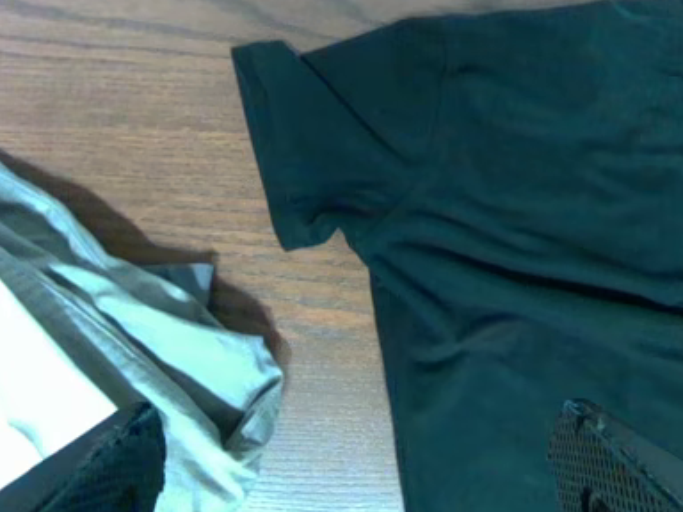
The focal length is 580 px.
The distance from the camera to the dark fabric at (626, 210) is 41.0 centimeters.
The width of the sleeve at (342, 102) is 12.8 centimeters.
